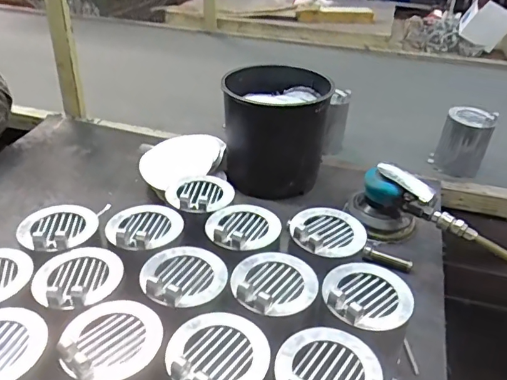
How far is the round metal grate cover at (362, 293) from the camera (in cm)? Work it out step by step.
Edge pixels: (322, 296), (413, 296)
Real size ~ 9.0 cm
Size in pixels = 413 - 322 = 91 px
Focal length ~ 480 px
Distance = focal length * real size / size in pixels = 480 * 9.0 / 91 = 47.5 cm
